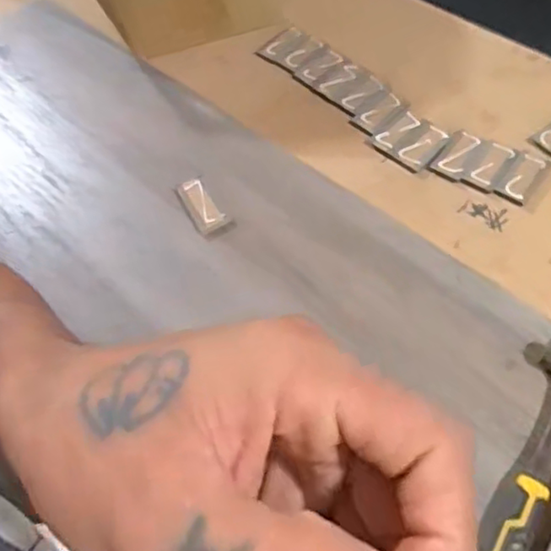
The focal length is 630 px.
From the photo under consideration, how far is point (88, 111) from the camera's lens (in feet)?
2.85

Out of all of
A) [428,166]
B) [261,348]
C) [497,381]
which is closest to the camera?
[261,348]

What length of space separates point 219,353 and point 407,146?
67.9 cm

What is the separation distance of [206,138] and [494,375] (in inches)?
17.91

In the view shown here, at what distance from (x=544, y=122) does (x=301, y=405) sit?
30.38 inches

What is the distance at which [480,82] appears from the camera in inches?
33.69

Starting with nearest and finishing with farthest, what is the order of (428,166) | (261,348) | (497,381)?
1. (261,348)
2. (497,381)
3. (428,166)

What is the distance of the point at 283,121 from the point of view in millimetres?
834

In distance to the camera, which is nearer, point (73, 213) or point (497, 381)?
point (497, 381)

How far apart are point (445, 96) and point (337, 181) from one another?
0.702 ft

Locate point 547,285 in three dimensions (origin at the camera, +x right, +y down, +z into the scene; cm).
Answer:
(29.8, 0.6, 68.3)

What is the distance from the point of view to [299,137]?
82.1cm

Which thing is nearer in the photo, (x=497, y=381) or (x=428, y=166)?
(x=497, y=381)

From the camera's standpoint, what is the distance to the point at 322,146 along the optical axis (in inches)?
31.90

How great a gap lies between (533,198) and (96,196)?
0.54 metres

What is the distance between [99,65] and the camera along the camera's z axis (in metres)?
0.91

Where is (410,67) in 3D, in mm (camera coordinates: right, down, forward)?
(198, -307, 869)

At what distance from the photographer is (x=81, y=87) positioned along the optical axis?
2.931ft

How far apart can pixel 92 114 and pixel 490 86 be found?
0.56 metres

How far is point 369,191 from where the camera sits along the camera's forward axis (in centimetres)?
77.1

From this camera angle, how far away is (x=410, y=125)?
0.80m

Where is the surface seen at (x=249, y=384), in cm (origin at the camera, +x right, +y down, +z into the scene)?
(-0.6, 2.4, 15.7)
